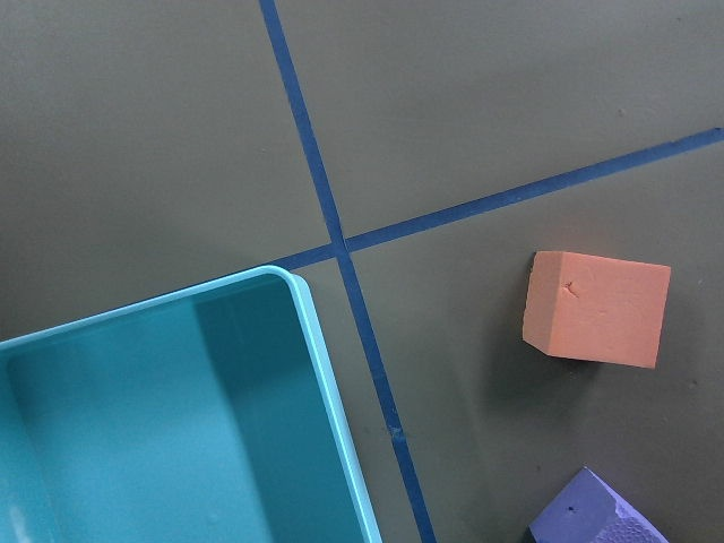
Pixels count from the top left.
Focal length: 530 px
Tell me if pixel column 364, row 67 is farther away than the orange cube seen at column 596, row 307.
Yes
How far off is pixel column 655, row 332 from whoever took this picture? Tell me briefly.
Pixel column 655, row 332 is at a depth of 0.303 m.
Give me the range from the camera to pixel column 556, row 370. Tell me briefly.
Relative to the camera, pixel column 556, row 370 sits at a depth of 0.365 m.
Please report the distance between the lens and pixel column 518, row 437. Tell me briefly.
The camera is separated from pixel column 518, row 437 by 0.368 m.
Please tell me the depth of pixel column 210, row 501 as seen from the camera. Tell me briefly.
The distance between the lens and pixel column 210, row 501 is 0.371 m.
